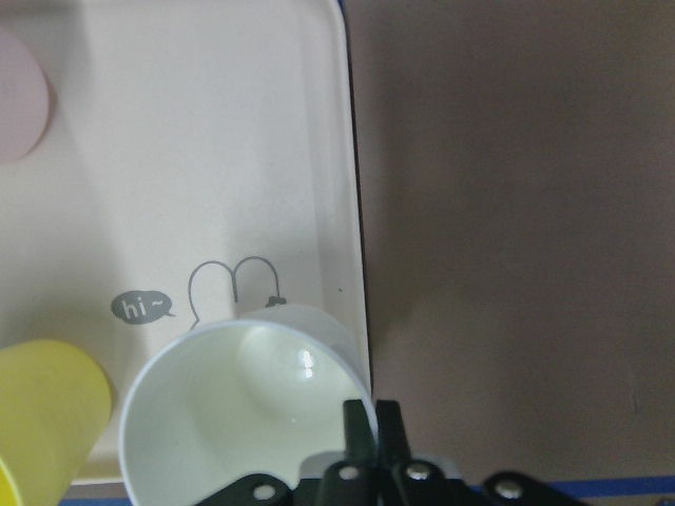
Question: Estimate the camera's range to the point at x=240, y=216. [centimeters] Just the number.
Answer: 21.9

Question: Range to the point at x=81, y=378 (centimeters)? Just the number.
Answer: 21.1

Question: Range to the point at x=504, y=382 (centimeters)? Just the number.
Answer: 23.5

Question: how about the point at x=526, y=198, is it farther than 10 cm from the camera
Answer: Yep

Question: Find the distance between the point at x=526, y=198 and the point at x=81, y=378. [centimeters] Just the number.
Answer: 21.0

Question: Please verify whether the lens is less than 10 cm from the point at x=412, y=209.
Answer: Nope

